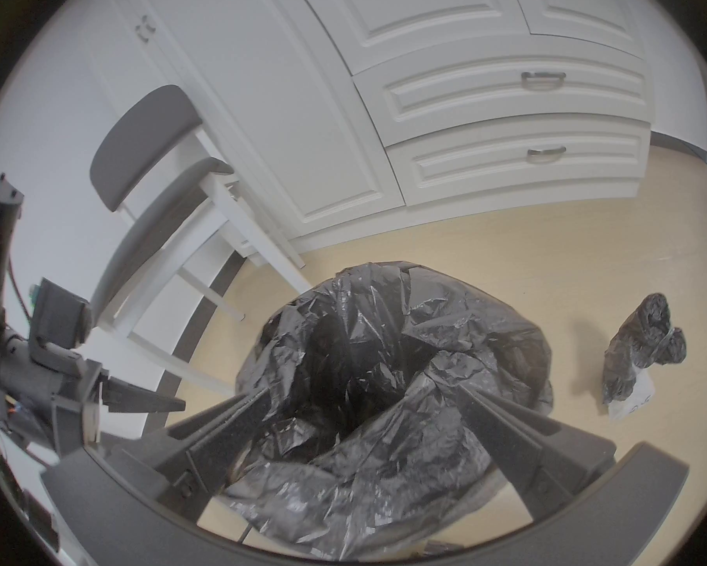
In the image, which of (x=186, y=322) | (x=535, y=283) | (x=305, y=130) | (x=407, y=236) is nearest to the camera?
(x=535, y=283)

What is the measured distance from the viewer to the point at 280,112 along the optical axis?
40.7cm

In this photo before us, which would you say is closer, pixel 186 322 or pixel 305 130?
pixel 305 130

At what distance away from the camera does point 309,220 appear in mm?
677

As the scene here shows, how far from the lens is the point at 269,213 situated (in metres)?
0.685

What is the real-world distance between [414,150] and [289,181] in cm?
37.1

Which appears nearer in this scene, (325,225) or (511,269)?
(511,269)

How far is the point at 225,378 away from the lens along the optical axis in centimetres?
58.0

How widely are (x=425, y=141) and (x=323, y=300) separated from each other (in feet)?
1.487

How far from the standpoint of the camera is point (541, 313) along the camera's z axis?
0.290m

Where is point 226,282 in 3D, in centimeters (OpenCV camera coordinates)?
(-69.8, -0.8, 101.0)

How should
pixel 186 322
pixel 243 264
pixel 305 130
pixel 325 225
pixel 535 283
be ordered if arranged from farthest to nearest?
1. pixel 243 264
2. pixel 186 322
3. pixel 325 225
4. pixel 305 130
5. pixel 535 283

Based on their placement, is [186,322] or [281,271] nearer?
[281,271]

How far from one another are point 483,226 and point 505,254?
120 millimetres

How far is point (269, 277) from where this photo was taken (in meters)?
0.854

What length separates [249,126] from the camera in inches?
17.34

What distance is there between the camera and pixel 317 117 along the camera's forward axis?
409 mm

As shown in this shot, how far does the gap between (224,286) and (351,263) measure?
0.784 metres

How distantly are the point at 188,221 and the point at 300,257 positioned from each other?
51.5 cm

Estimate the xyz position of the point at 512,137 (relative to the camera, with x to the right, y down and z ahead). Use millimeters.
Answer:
(366, -341, 329)

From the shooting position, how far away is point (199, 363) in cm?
70.4

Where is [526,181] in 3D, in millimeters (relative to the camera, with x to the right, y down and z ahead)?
(451, -270, 394)

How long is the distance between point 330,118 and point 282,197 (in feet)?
0.979
